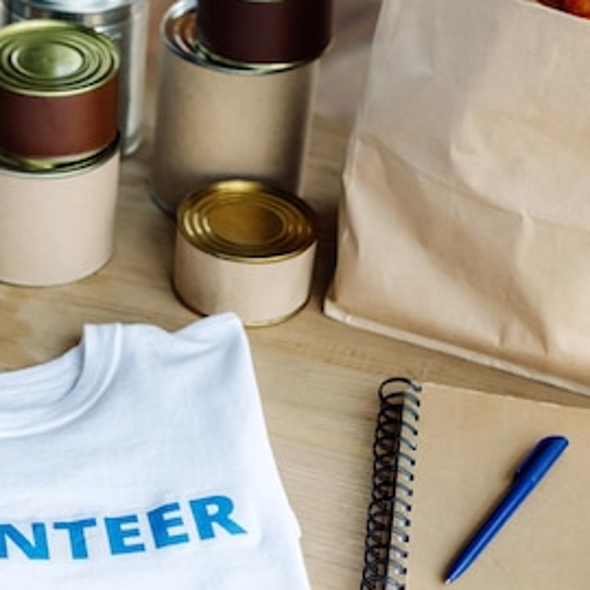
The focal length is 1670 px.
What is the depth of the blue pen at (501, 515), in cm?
93.0
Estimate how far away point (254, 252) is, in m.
1.08
